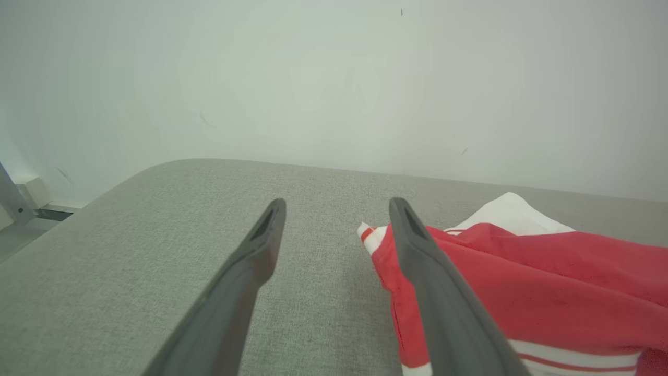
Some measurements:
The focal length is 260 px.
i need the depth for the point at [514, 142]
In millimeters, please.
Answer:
540 millimeters.
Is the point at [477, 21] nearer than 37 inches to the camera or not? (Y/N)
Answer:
Y.
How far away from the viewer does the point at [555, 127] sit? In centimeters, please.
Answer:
51.5 centimeters.
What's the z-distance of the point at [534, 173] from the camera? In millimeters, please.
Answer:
568 millimeters.
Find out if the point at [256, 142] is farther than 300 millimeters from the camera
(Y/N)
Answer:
Y.
